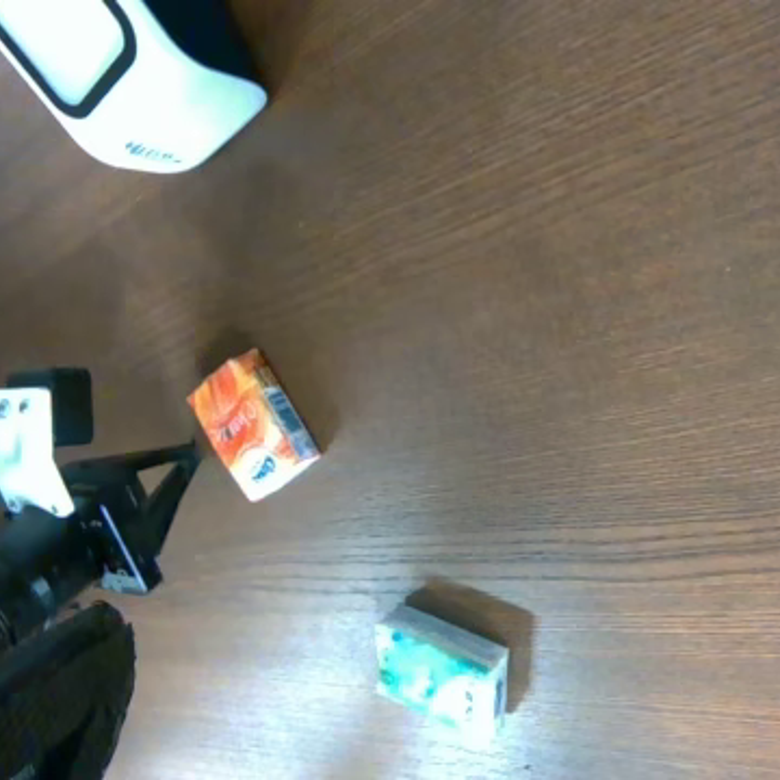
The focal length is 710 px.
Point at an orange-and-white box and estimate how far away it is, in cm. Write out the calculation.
Pixel: (258, 434)
Edge pixels: (218, 369), (287, 482)
Size in the image = sqrt((287 - 218)^2 + (482 - 369)^2) = 132 px
True size: about 7.7 cm
Depth = focal length * true size / size in the image = 710 * 7.7 / 132 = 41.4 cm
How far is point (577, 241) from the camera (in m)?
0.298
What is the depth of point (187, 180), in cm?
40.8
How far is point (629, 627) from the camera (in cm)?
34.1
